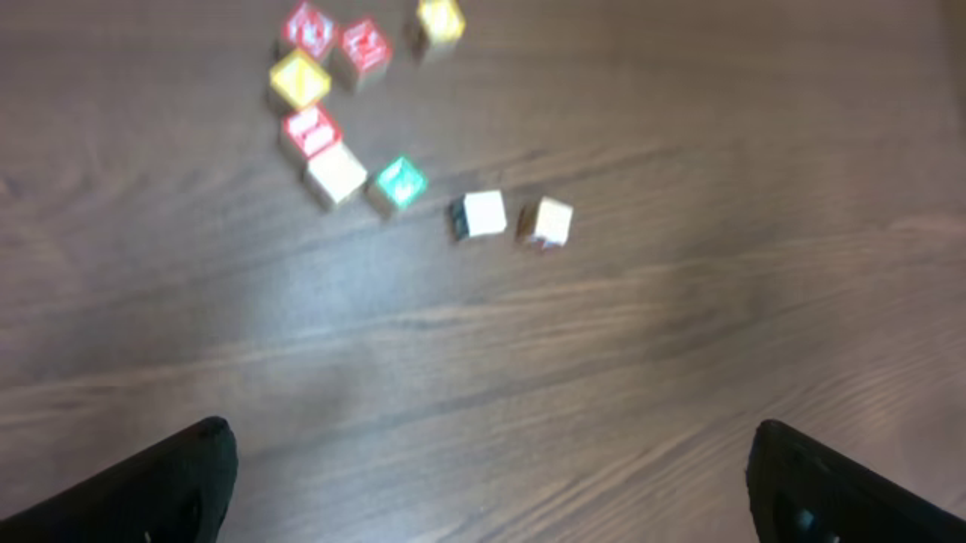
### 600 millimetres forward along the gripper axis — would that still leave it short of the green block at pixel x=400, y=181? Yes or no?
no

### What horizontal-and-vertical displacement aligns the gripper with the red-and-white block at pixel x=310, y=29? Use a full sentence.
To aim the arm at the red-and-white block at pixel x=310, y=29, jog it 120 millimetres to the left and 75 millimetres up.

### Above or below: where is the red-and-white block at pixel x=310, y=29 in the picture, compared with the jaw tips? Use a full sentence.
In the picture, the red-and-white block at pixel x=310, y=29 is above the jaw tips.

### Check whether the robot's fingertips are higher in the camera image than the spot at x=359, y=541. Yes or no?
Yes.

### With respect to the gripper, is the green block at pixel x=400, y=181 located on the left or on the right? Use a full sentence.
In this image, the green block at pixel x=400, y=181 sits on the gripper's left.

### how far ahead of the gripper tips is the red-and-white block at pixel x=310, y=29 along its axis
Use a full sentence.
Only counting the approach direction, the red-and-white block at pixel x=310, y=29 is forward of the fingertip plane by 304 millimetres.

